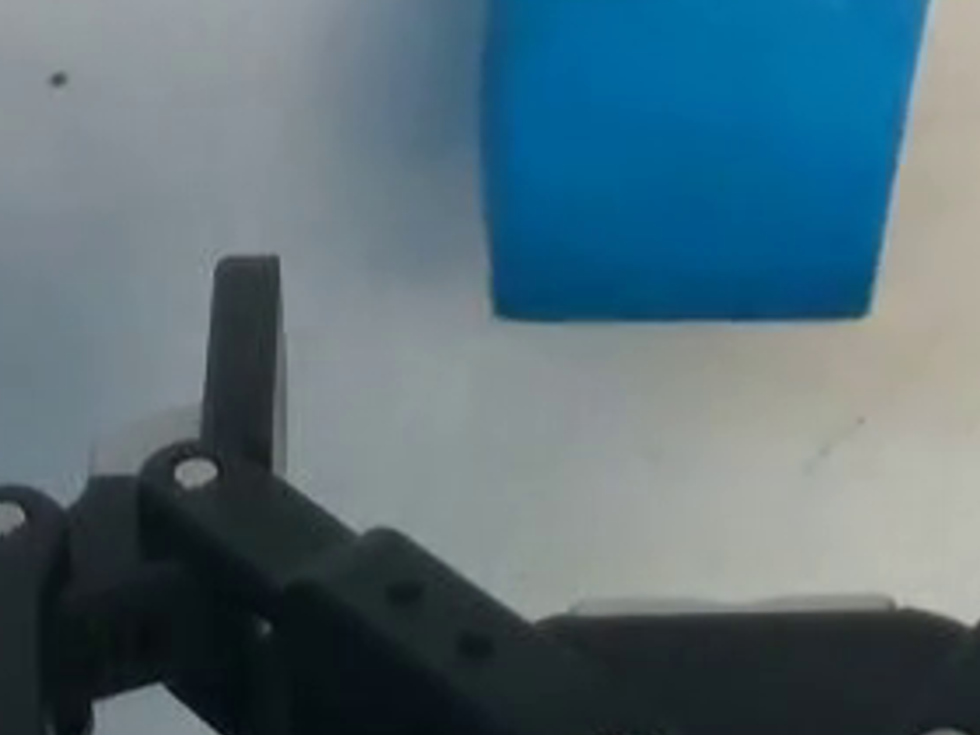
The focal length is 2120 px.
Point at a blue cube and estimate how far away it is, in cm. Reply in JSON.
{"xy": [698, 68], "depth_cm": 25.7}
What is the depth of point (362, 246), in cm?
33.0
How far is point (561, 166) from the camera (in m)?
0.265
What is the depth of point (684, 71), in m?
0.257
